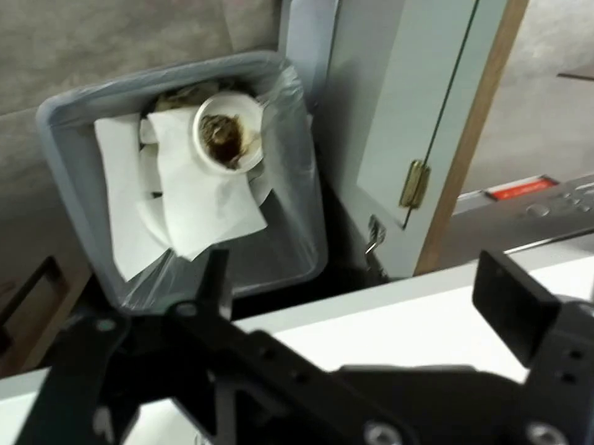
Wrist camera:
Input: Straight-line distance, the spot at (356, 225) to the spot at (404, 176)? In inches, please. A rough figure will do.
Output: Straight line: 7 inches.
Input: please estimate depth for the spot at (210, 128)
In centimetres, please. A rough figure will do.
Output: Its depth is about 90 centimetres.
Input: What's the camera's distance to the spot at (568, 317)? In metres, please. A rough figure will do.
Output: It's about 0.12 metres away.
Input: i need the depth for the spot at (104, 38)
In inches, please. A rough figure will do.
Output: I'd say 44 inches.
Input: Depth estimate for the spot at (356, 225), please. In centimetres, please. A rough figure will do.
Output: I'd say 73 centimetres.
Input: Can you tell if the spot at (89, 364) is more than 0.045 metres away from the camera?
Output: Yes
